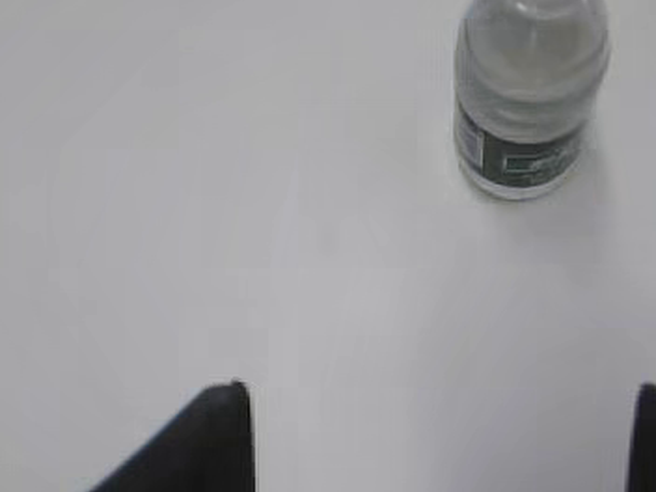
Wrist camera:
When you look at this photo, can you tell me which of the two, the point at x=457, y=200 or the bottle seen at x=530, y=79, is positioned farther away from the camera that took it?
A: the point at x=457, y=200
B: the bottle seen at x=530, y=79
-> A
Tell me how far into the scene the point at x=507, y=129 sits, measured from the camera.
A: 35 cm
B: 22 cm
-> A
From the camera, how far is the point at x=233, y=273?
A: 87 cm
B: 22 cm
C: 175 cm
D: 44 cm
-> D
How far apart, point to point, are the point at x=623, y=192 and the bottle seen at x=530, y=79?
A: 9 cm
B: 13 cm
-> B
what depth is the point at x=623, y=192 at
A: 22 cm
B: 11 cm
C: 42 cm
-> C
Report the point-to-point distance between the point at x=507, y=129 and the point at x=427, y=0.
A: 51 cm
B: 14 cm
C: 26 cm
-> B
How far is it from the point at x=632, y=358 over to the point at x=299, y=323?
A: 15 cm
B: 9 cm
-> A
